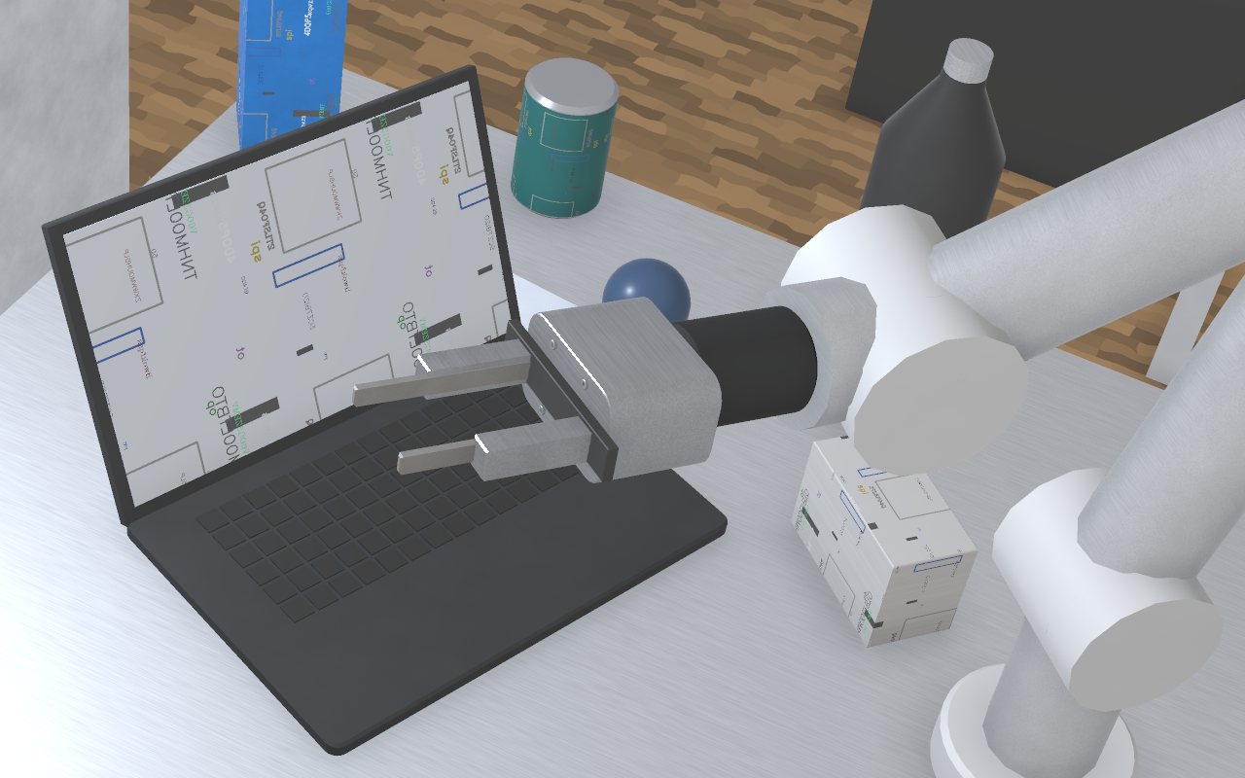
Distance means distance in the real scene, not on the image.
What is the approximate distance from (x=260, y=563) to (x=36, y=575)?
14.3 centimetres

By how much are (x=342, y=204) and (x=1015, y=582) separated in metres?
0.525

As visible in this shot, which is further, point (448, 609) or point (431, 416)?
point (431, 416)

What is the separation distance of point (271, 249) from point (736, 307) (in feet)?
1.343

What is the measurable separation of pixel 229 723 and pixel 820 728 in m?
0.376

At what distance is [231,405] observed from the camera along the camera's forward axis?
4.900 ft

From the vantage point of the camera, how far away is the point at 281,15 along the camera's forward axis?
168.6 cm

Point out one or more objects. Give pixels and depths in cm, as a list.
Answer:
- box (882, 544): 145.5 cm

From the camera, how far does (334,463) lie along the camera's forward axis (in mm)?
1528

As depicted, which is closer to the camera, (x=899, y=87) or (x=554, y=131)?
(x=554, y=131)

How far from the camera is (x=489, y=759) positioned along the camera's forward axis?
1380 mm

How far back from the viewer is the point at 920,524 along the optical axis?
4.833ft

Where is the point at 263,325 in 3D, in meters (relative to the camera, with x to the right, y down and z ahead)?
(-0.242, -0.043, 1.497)

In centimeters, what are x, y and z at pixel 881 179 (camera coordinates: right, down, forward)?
(17.8, -14.4, 152.8)

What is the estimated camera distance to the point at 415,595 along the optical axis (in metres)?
1.452

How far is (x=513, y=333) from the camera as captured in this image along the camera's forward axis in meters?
1.110

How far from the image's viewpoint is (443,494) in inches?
59.95

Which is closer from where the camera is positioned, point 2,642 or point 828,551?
point 2,642
